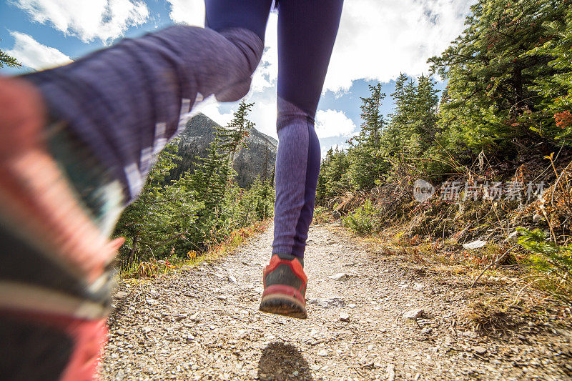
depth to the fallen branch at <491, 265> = 1078 mm
